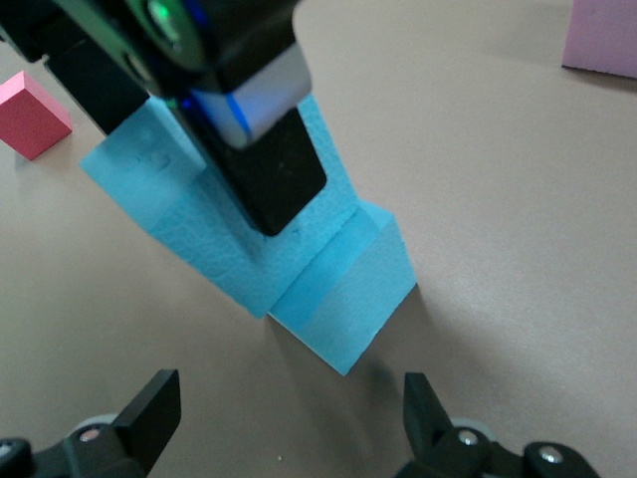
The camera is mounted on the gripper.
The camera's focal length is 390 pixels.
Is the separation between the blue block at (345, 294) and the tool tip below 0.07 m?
Yes.
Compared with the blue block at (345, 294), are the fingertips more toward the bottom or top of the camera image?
Bottom.
